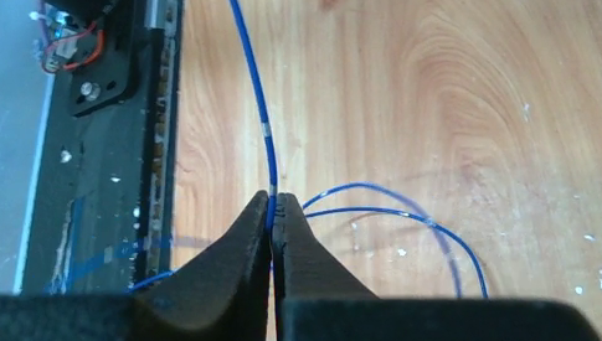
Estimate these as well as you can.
Operator: Is the spot at pixel (595, 65) set back farther from the camera than the spot at pixel (98, 194)?
Robot: No.
Operator: i need the depth for the spot at pixel (402, 285)
Roughly is fine.
Robot: 22 cm.
Operator: Of the two, the spot at pixel (139, 253) and the spot at pixel (322, 52), which one is farther back?
Robot: The spot at pixel (139, 253).
Operator: Compute the norm of the vector from the spot at pixel (98, 194) to the spot at pixel (139, 253). Roughly is fine.
Robot: 6 cm.
Operator: The spot at pixel (508, 179) is it farther from camera than the spot at pixel (504, 311)?
Robot: Yes.
Operator: The spot at pixel (508, 179) is how far from the spot at pixel (595, 65)? Roughly is fine.
Robot: 5 cm.
Operator: What is the true 3D distance from the spot at pixel (402, 285) to the spot at pixel (504, 311)? Roughly is fine.
Robot: 19 cm.
